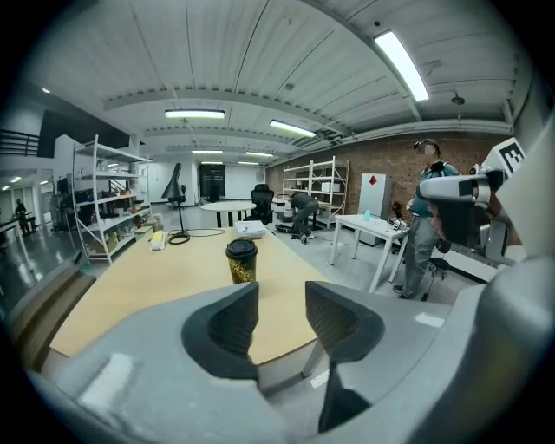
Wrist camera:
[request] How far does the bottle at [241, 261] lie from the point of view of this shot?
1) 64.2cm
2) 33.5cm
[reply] 2
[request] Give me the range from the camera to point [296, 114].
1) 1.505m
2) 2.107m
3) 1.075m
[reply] 2
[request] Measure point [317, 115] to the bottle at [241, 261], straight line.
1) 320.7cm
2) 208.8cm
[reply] 1
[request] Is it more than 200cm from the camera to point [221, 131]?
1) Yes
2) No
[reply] 1
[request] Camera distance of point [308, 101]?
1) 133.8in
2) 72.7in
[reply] 2
